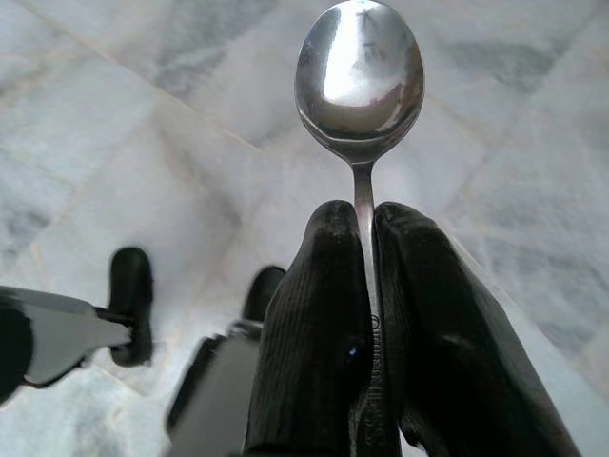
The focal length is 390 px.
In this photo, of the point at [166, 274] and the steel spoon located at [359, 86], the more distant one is the point at [166, 274].
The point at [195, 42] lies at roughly 0.687 m from the camera.
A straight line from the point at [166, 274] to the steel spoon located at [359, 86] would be 0.608 m long.
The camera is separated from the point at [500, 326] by 0.061 m.
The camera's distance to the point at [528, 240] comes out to 0.643 m.
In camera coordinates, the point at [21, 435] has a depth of 0.635 m.
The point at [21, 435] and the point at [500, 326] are 0.839 m apart.
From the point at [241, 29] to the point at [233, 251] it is 0.404 m.
